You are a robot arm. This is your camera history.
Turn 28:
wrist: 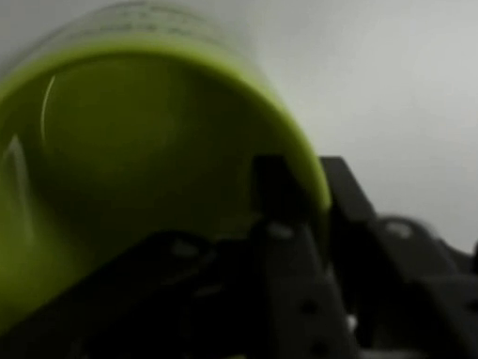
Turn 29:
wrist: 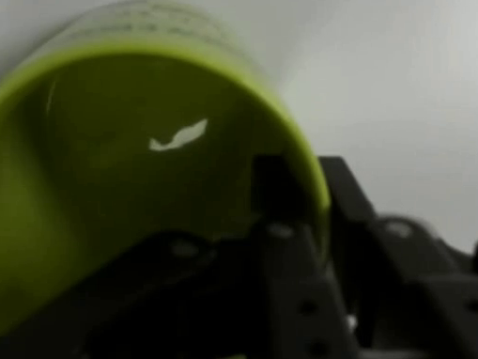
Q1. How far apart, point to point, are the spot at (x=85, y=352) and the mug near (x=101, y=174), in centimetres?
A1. 14.1

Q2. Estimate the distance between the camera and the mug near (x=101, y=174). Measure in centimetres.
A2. 23.3

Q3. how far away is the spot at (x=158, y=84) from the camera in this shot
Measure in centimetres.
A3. 22.9

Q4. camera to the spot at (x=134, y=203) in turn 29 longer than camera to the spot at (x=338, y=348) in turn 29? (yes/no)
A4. yes

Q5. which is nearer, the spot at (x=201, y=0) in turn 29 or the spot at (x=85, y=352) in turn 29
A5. spot at (x=85, y=352) in turn 29

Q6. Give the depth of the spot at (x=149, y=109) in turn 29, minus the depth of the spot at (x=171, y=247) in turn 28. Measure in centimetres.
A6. 11.3

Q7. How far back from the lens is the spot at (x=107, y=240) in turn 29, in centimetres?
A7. 21.5

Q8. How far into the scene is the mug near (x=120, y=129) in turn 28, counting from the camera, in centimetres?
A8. 22.0

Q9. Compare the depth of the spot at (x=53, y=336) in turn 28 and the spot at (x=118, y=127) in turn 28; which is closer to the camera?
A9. spot at (x=53, y=336) in turn 28

